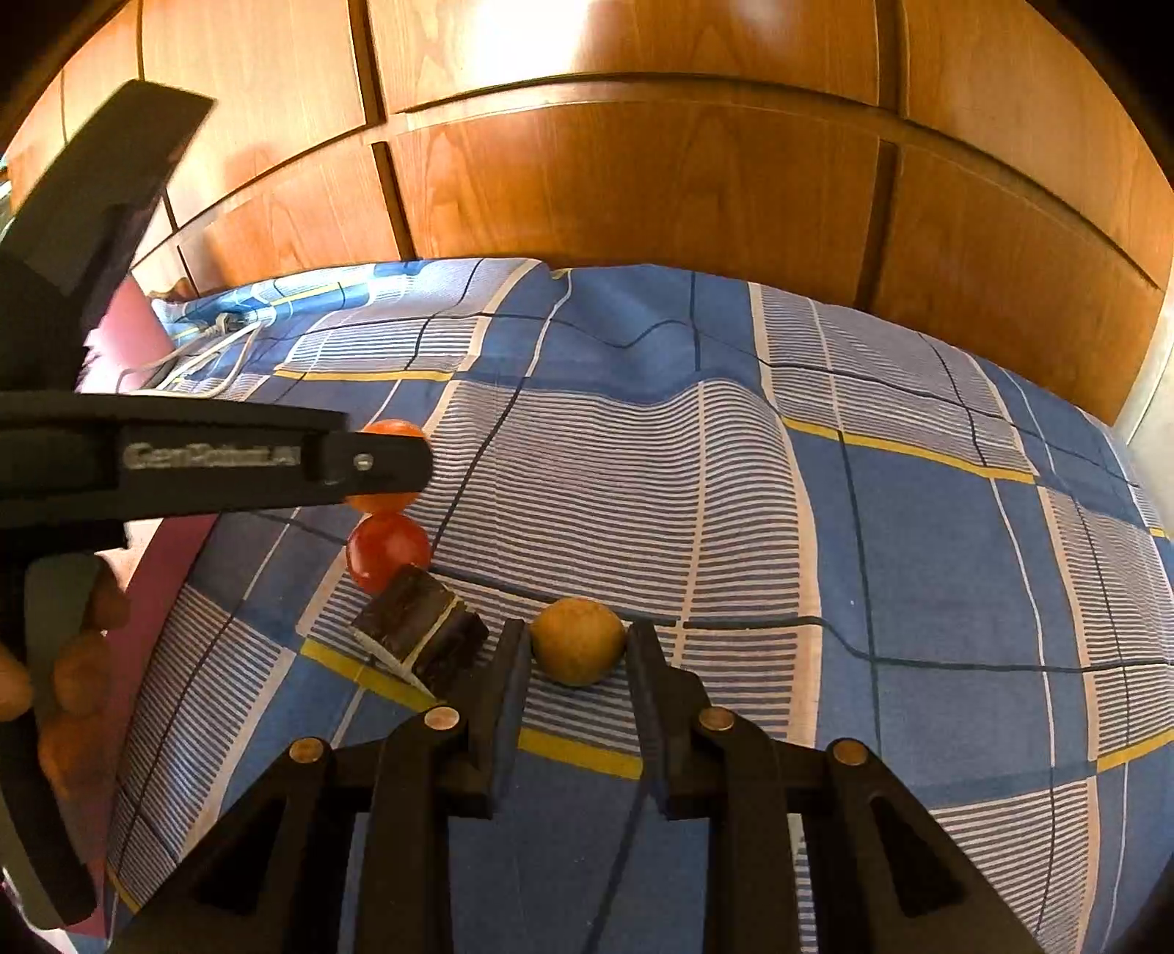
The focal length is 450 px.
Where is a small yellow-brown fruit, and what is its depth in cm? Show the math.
Position in the image: (577, 634)
Edges: (545, 671), (608, 608)
Span in the image = √((608 − 545)² + (671 − 608)²) = 89 px
Real span ≈ 2.5 cm
Depth = focal length × real span / span in the image = 450 × 2.5 / 89 = 12.6 cm
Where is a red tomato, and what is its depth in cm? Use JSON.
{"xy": [389, 541], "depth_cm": 14.3}
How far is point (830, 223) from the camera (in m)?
0.24
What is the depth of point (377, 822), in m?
0.05
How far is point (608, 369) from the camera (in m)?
0.22
